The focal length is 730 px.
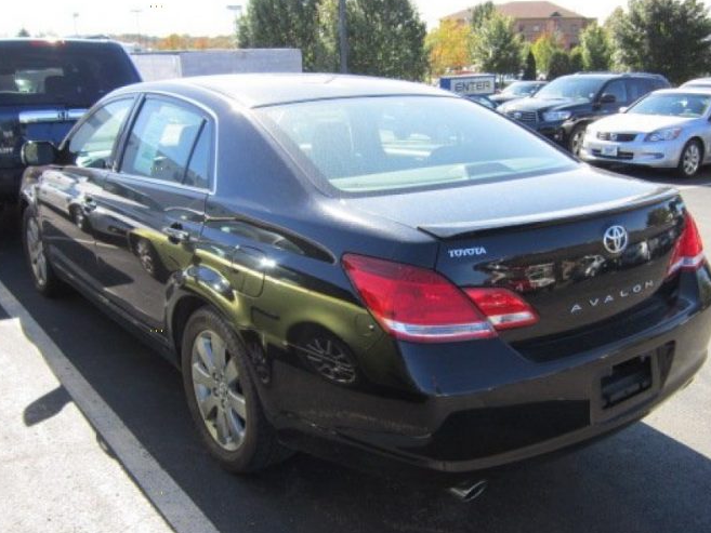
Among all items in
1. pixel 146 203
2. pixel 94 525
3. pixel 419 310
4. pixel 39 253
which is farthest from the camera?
pixel 39 253

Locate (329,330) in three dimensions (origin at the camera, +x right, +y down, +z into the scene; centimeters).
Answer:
(-9, 21, 243)

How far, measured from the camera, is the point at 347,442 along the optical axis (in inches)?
97.2

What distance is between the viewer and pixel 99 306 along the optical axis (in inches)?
176

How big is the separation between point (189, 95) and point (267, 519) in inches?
78.7

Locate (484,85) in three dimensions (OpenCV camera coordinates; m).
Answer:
(3.80, -5.33, 21.42)

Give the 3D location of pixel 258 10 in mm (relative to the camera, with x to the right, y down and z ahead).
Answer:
(-5381, -14179, 40399)

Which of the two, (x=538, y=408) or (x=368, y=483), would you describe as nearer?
(x=538, y=408)

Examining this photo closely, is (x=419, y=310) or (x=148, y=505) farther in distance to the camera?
(x=148, y=505)

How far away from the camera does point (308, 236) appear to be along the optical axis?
2549 millimetres

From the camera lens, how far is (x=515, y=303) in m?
2.33

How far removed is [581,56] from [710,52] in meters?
18.5

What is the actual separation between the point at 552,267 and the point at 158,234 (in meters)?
1.91

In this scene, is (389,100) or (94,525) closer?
(94,525)

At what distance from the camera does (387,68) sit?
1336 inches

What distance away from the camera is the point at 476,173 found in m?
3.08

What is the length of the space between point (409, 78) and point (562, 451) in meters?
33.3

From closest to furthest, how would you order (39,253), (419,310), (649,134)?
(419,310), (39,253), (649,134)

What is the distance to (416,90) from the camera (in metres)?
3.87

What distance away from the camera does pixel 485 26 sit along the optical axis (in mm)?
57436

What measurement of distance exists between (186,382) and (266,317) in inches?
35.9

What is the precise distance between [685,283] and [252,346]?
1.74 metres

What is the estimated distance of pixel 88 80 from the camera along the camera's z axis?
735 cm
